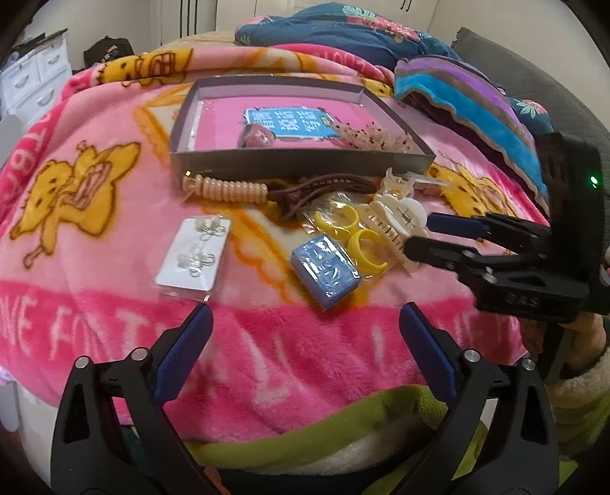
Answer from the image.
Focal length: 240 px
Query: Along the viewing direction, how far away is point <200, 132>? No need to be exact.
Result: The distance from the camera to point <200, 132> is 25cm.
Query: Estimate the camera's range to point <329, 262>. No need to be exact.
Result: Along the camera's viewing axis, point <329, 262> is 15cm out.
Query: Depth ordering question: point <194, 63> in front of point <436, 390> relative to the camera?
Result: No
Query: Camera-to-point <405, 205> range? No need to be exact.
Result: Point <405, 205> has a depth from the camera of 19cm.
